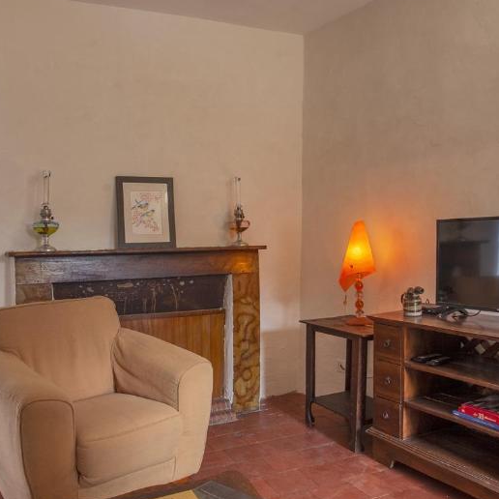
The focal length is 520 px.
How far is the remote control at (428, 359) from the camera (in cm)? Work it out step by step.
Opposite edges: (412, 360), (443, 356)
True size across the line of sight ≈ 15.3 cm
Size in the image = √((443 − 412)² + (360 − 356)²) = 31 px
Distance from the camera = focal length × true size / size in the image = 520 × 15.3 / 31 = 256.6 cm
